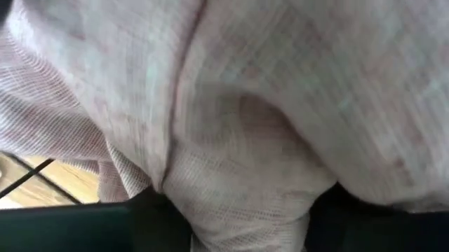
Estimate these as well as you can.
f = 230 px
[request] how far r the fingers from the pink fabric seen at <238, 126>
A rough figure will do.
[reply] 0.06 m.
